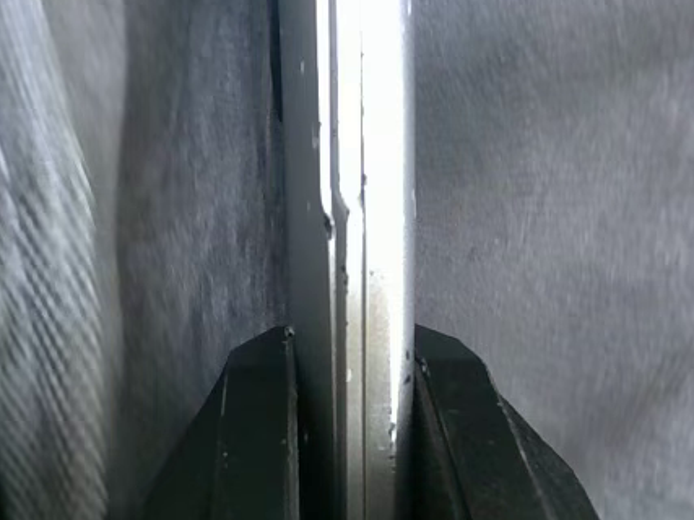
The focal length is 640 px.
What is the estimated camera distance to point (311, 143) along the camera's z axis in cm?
7.1

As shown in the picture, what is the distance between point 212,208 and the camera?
8.6 centimetres

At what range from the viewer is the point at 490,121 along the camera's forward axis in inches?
3.84

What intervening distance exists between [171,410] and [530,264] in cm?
5.6

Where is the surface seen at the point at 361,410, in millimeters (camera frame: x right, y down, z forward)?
(1, 16, 69)

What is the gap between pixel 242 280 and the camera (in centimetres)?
8.8

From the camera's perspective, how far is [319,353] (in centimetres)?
7.3

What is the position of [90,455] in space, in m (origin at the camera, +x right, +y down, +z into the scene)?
(-0.029, 0.022, 0.070)

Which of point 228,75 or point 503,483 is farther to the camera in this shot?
point 228,75

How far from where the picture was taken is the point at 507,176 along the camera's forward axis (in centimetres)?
9.8

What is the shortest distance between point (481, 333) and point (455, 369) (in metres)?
0.023

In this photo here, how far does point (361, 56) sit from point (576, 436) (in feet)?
0.214

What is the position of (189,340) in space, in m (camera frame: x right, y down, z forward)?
(-0.021, 0.011, 0.085)

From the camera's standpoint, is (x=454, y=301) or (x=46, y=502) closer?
(x=46, y=502)

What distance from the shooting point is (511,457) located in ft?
0.214

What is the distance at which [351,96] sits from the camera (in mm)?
69

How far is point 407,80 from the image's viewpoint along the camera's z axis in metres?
0.072

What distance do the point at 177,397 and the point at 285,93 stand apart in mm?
41

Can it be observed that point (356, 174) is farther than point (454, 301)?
No
